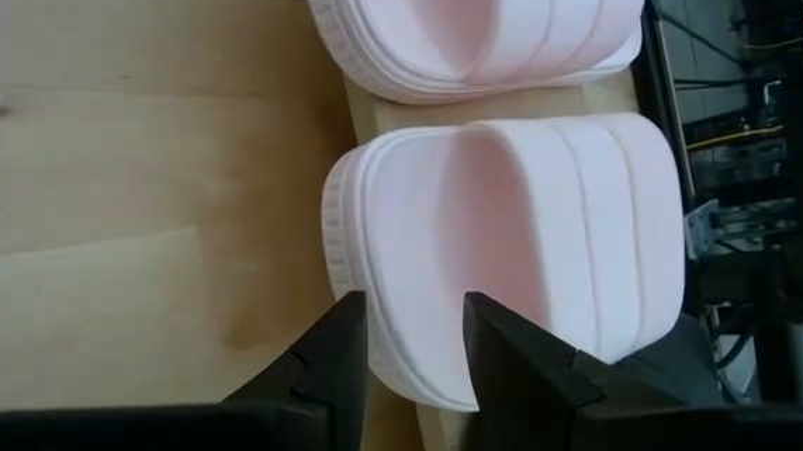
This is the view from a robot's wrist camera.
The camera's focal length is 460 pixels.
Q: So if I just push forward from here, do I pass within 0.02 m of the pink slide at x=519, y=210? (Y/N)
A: N
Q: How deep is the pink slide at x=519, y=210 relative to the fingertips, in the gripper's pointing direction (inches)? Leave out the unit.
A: 1.7
